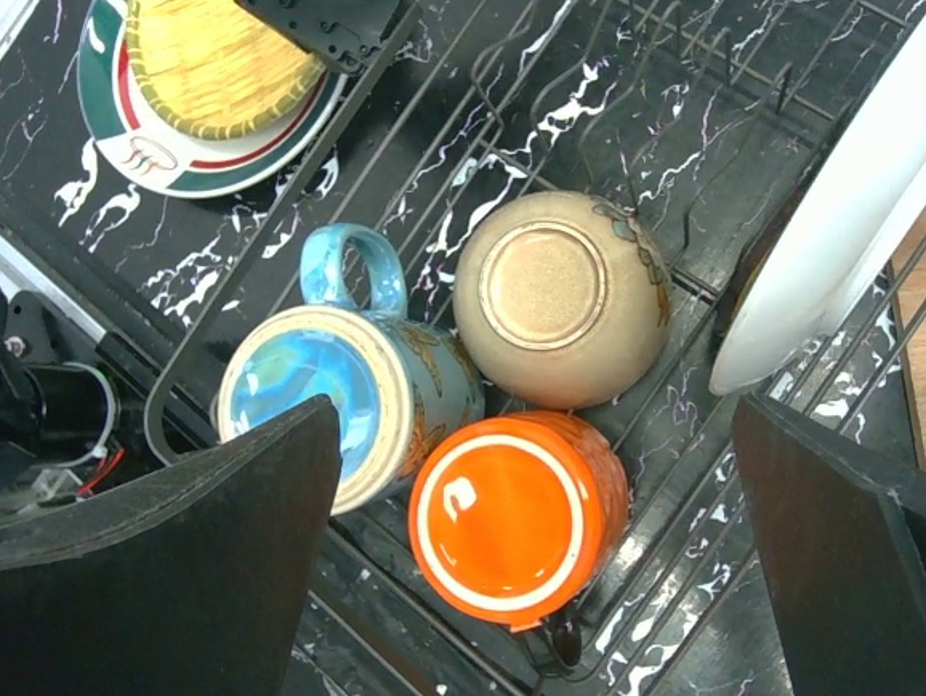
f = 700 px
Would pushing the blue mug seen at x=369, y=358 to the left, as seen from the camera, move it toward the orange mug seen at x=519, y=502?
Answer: No
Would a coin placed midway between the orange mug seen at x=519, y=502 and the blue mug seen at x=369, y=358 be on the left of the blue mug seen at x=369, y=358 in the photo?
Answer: No
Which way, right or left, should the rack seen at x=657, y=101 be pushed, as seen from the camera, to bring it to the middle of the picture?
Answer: Left
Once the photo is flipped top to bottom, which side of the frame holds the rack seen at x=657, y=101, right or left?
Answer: Right
